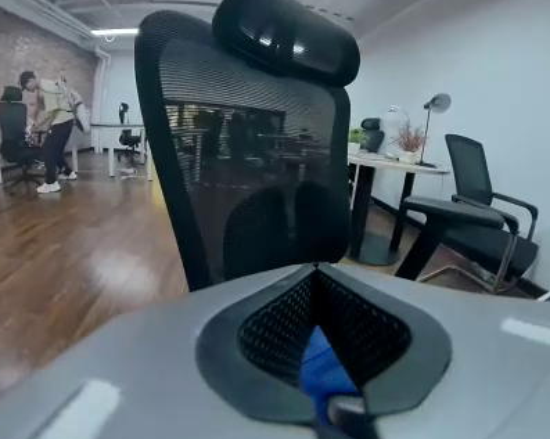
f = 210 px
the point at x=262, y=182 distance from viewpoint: 14 inches
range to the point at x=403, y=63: 68 inches
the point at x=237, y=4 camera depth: 7 inches
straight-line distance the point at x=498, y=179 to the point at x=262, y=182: 72 inches
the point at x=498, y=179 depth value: 41 inches
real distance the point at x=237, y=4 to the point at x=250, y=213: 12 inches
